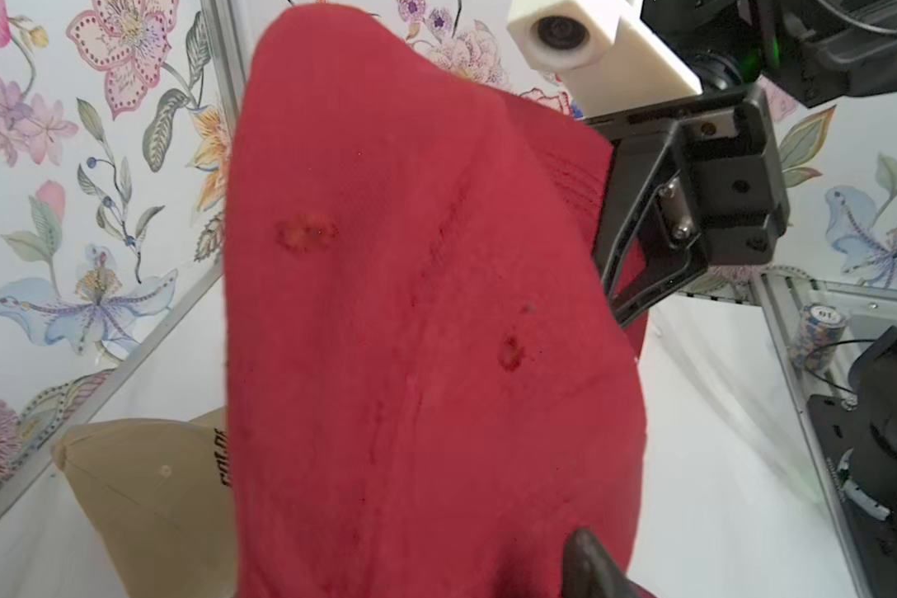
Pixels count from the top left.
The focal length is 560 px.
fingers-to-red cap near 436,393 vertical offset, gripper frame: Up: 3 cm
the tan cap near 144,468 forward offset from the gripper tips along the gripper's axis: 23 cm
camera-to-red cap near 436,393 distance: 9 cm
left/right shift for the tan cap near 144,468: Left: 21 cm
